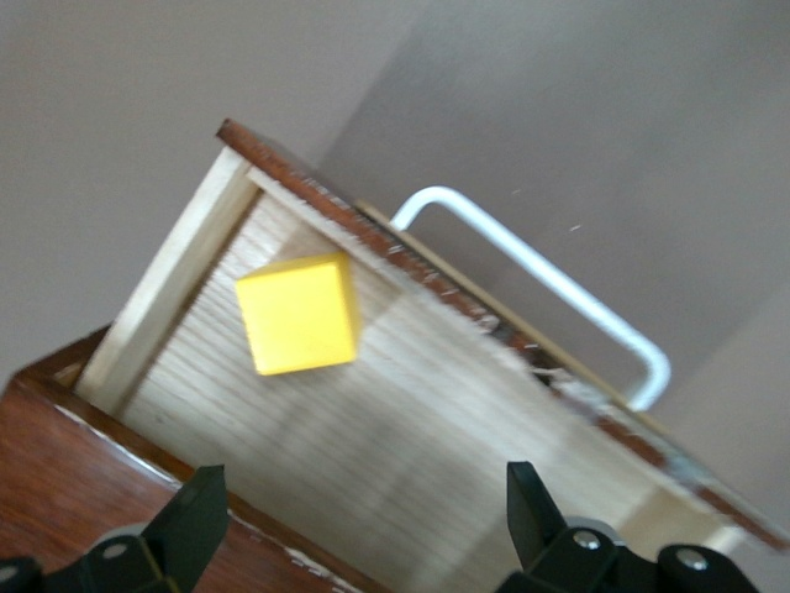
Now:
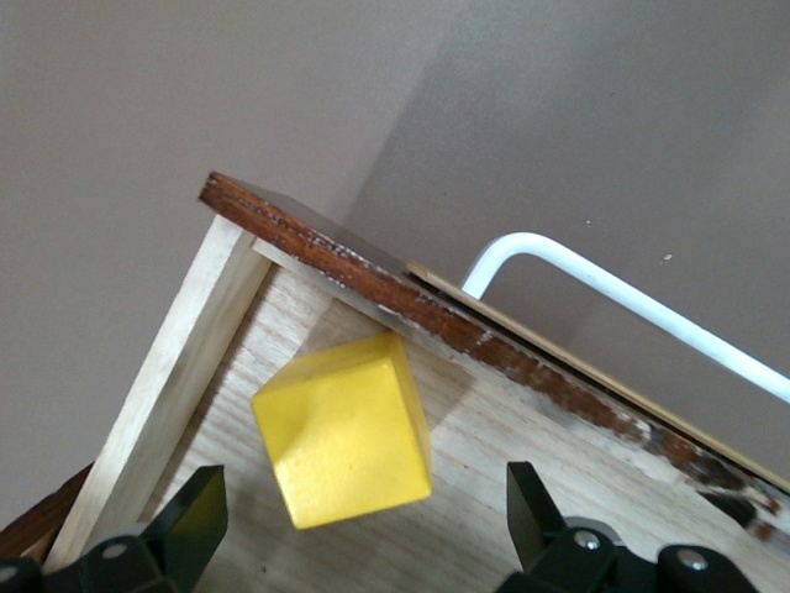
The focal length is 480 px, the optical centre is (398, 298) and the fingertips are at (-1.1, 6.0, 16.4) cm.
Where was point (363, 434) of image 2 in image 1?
[312, 313]
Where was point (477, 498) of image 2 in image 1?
[394, 382]
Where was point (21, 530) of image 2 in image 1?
[61, 356]
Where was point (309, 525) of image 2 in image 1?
[269, 373]
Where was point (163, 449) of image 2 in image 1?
[163, 319]
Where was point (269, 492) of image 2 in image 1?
[240, 365]
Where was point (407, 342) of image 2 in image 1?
[353, 260]
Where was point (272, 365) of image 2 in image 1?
[250, 267]
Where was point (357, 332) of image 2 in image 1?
[316, 249]
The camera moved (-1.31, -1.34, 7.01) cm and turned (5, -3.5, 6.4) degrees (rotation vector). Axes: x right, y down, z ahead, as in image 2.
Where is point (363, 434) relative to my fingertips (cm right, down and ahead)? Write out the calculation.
Same point in image 1: (312, 313)
Lens distortion: small
Corrected for the turn = (312, 313) rotated by (-5, 3.5, -6.4) degrees = (346, 363)
Shift in y = 363 - 434 = -71 px
Pixels from centre = 363 - 298 = 65 px
Depth = (focal length · move down - pixels from centre · move ahead) / shift = (480 · (-1.34) - 65 · 7.01) / (-71) = (-643.2 - 455.65) / (-71) = -1098.85 / (-71) = 15.5 cm
Right of the camera = (x - centre x) · depth / focal length = (363 - 398) · 15.5 / 480 = -1.1 cm
Down from the camera = (y - centre y) · depth / focal length = (434 - 298) · 15.5 / 480 = 4.4 cm
Offset = (right, down, depth) - fingertips = (-1.1, 4.4, 15.5) - (-1.1, 6.0, 16.4) = (0.0, -1.6, -0.9) cm
Would closing now pinch that exact spot? maybe
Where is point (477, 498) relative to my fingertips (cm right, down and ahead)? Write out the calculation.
Same point in image 1: (394, 382)
Lens distortion: small
Corrected for the turn = (394, 382) rotated by (-5, 3.5, -6.4) degrees = (435, 424)
Shift in y = 424 - 498 = -74 px
Pixels from centre = 424 - 298 = 126 px
Depth = (focal length · move down - pixels from centre · move ahead) / shift = (480 · (-1.34) - 126 · 7.01) / (-74) = (-643.2 - 883.26) / (-74) = -1526.46 / (-74) = 20.6 cm
Right of the camera = (x - centre x) · depth / focal length = (477 - 398) · 20.6 / 480 = 3.4 cm
Down from the camera = (y - centre y) · depth / focal length = (498 - 298) · 20.6 / 480 = 8.6 cm
Offset = (right, down, depth) - fingertips = (3.4, 8.6, 20.6) - (-1.1, 6.0, 16.4) = (4.5, 2.6, 4.2) cm
Would closing now pinch that exact spot? no
